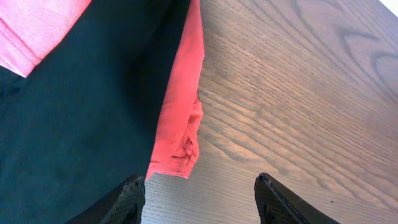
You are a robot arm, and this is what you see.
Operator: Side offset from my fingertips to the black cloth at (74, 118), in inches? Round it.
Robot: Roughly 4 inches left.
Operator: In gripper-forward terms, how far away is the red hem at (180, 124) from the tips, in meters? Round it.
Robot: Close to 0.12 meters.
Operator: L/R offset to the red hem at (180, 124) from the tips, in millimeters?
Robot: Roughly 21 millimeters left.
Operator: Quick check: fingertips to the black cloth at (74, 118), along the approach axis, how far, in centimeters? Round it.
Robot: 9 centimeters from the fingertips.
